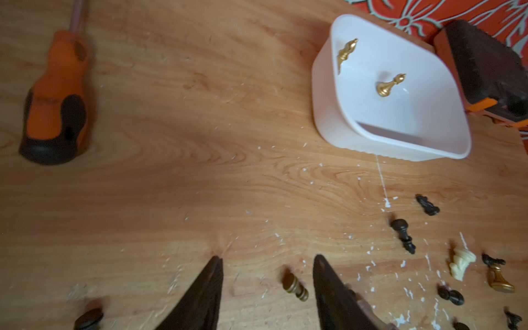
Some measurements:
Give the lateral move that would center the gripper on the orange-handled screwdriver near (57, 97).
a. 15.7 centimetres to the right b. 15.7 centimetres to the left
b. 15.7 centimetres to the left
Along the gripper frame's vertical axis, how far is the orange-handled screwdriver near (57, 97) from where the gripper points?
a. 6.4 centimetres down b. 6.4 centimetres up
b. 6.4 centimetres up
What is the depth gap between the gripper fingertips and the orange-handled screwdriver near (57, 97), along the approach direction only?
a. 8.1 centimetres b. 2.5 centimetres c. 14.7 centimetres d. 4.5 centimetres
a. 8.1 centimetres
